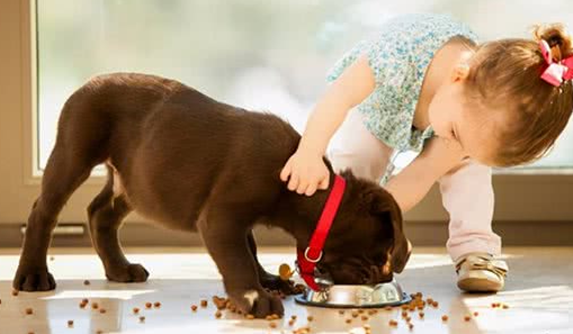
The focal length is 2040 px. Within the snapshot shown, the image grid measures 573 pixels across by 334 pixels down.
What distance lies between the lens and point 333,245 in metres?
4.63

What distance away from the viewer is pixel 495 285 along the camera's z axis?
5.15m

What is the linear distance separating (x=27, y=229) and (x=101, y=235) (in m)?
0.41

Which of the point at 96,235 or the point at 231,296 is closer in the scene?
the point at 231,296

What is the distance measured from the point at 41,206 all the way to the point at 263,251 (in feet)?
6.51

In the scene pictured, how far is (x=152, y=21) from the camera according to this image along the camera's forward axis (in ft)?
24.2

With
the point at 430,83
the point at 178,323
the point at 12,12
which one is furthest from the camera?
the point at 12,12

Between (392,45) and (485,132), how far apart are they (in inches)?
29.2

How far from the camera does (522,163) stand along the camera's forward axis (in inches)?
189

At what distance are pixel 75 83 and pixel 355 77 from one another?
2387 mm

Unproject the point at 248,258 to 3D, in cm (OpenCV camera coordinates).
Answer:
(-8, 20, 453)

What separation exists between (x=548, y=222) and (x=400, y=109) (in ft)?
6.41

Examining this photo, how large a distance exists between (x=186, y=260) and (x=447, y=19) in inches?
55.3

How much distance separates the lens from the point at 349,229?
459 cm

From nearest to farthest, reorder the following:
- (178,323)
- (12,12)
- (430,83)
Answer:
1. (178,323)
2. (430,83)
3. (12,12)

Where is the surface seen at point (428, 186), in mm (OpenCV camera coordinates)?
(398, 54, 5724)

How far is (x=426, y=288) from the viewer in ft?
17.6

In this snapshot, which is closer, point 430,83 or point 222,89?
point 430,83

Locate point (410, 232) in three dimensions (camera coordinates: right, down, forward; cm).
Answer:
(44, 23, 731)

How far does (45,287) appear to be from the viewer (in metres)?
5.14

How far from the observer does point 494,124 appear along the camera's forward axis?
15.1ft

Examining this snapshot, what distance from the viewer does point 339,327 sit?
13.8ft

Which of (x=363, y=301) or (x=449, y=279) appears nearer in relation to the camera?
(x=363, y=301)
